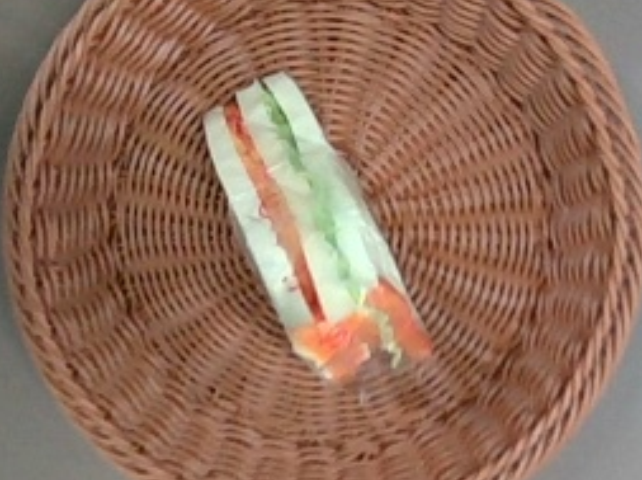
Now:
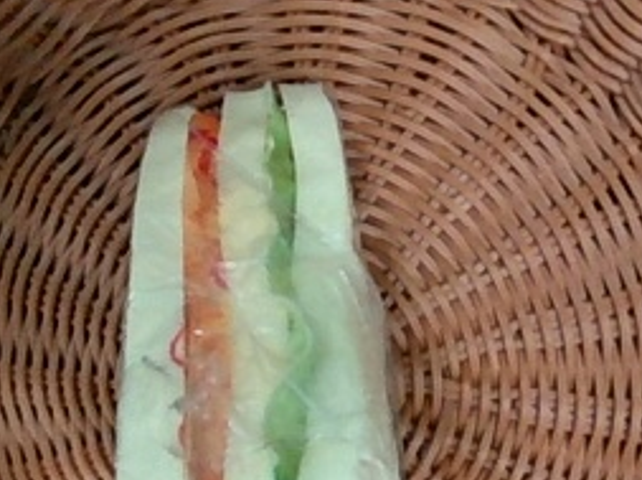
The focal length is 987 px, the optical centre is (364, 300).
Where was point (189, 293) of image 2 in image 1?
[257, 188]
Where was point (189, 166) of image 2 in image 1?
[232, 133]
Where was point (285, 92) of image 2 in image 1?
[266, 81]
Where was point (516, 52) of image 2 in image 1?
[376, 18]
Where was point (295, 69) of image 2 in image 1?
[265, 68]
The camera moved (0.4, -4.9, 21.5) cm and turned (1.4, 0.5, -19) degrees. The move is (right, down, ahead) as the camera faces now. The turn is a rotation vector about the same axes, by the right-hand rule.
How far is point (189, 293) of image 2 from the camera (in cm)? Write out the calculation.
In image 1: (257, 188)
Lens distortion: small
Without the rotation = (257, 188) rotated by (-1.4, -0.5, 19) degrees = (287, 182)
Disparity in y = 182 - 293 = -111 px
Pixels from centre = 182 - 300 = -118 px
Depth = (focal length * move down - pixels from centre * move ahead) / disparity = (987 * (-4.9) - (-118) * 21.5) / (-111) = (-4836.3 - (-2537)) / (-111) = -2299.3 / (-111) = 20.7 cm
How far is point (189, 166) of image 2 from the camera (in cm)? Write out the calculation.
In image 1: (232, 133)
Lens distortion: small
Without the rotation = (232, 133) rotated by (-1.4, -0.5, 19) degrees = (281, 122)
Disparity in x = 281 - 189 = 92 px
Pixels from centre = 281 - 364 = -83 px
Depth = (focal length * move right - pixels from centre * move ahead) / disparity = (987 * 0.4 - (-83) * 21.5) / 92 = (394.8 - (-1784.5)) / 92 = 2179.3 / 92 = 23.7 cm
